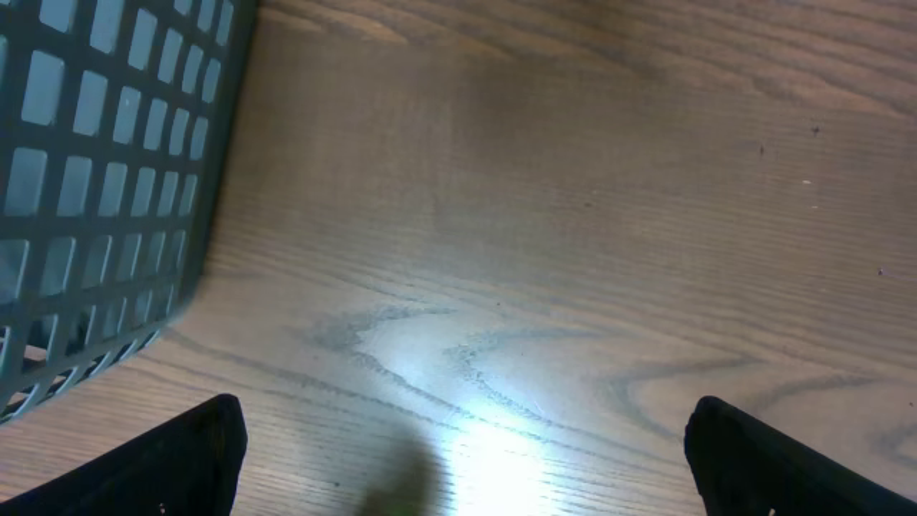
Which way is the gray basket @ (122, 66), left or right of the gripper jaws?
Left.
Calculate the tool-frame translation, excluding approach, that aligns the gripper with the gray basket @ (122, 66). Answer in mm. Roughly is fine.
Left by 154 millimetres / up by 59 millimetres.
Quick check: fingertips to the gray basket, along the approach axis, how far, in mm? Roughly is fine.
About 156 millimetres.
